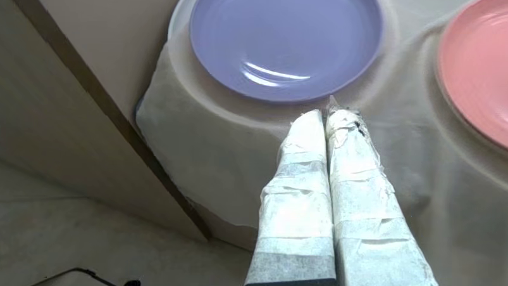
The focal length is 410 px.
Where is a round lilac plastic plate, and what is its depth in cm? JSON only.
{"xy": [286, 25], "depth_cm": 44.0}
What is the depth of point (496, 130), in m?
0.339
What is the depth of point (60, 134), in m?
0.516
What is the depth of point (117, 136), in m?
0.444
